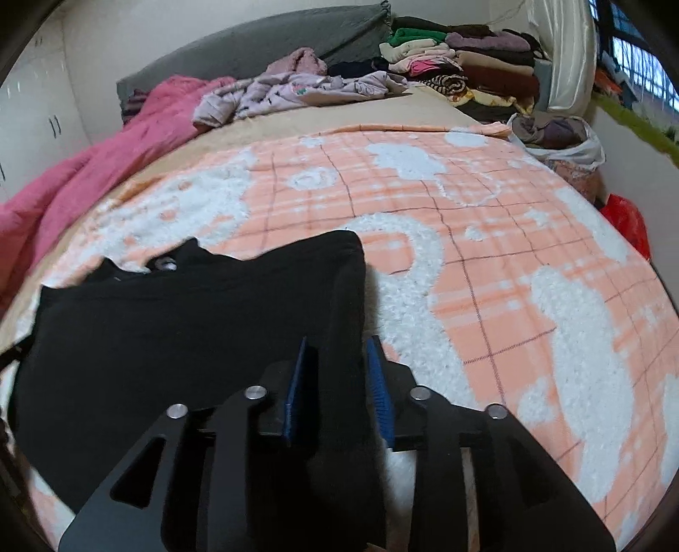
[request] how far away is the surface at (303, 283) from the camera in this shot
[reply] The estimated depth of the surface at (303, 283) from the camera is 5.9 in.
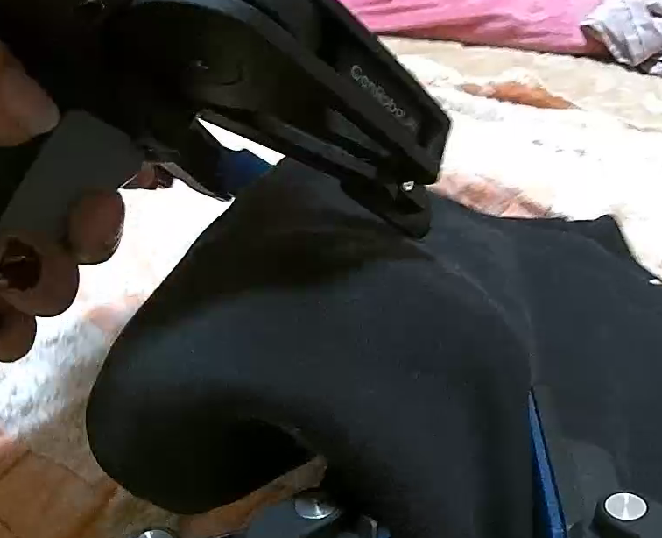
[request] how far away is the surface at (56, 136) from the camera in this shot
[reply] The estimated depth of the surface at (56, 136) from the camera is 3.8 in.
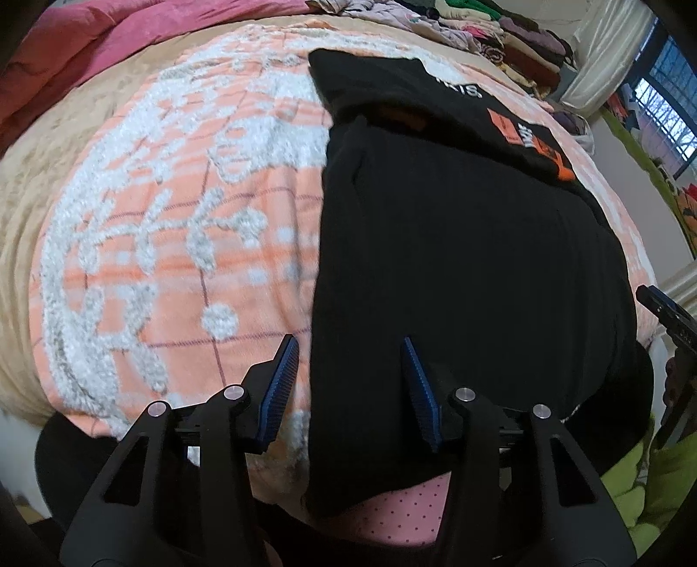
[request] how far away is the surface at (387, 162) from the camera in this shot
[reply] The estimated depth of the surface at (387, 162) from the camera is 6.1 in.
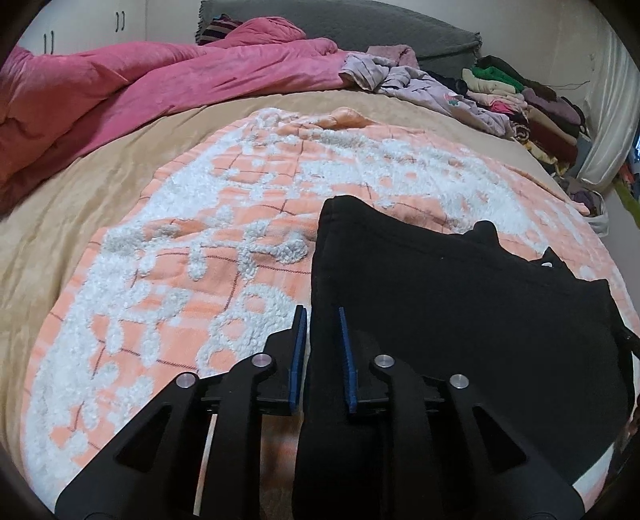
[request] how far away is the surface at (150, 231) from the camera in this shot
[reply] The estimated depth of the surface at (150, 231) from the camera is 6.4 in.
